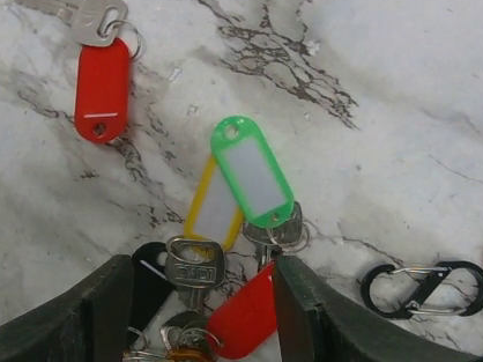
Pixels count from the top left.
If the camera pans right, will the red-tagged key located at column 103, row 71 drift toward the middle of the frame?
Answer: No
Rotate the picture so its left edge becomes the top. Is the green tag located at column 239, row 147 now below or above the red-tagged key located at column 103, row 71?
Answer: Below
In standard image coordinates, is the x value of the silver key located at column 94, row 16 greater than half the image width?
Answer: No
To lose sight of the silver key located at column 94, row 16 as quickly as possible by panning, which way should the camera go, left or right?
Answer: Right
